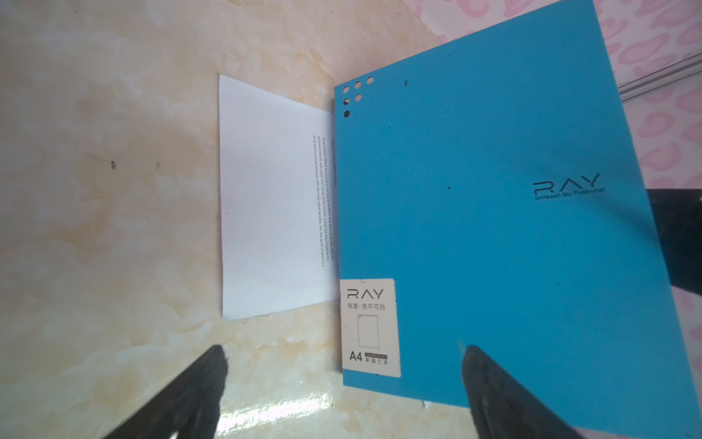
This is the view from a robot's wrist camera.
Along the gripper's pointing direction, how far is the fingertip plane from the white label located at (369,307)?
approx. 11.9 cm
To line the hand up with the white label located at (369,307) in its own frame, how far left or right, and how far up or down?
right 2.9 cm, then down 9.3 cm
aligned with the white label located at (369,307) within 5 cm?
no
